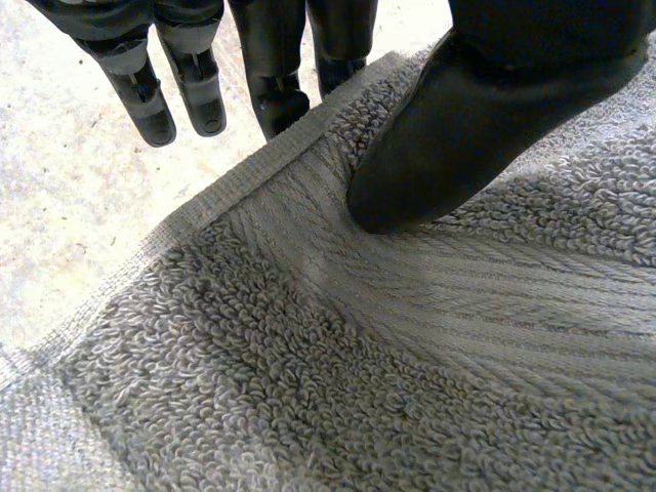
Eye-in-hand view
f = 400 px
The point at (17,285) appears at a camera distance of 16.7 inches.
The distance between the lens and the point at (194,179) is 19.6 inches.
By my estimate, the point at (67,257) is 17.5 inches from the camera.
Looking through the camera, the point at (177,139) is about 19.3 inches away.
The depth of the point at (60,202) is 17.3 inches.
The image puts the point at (106,142) at a depth of 18.0 inches.
The distance between the lens and the point at (72,249) is 17.5 inches.
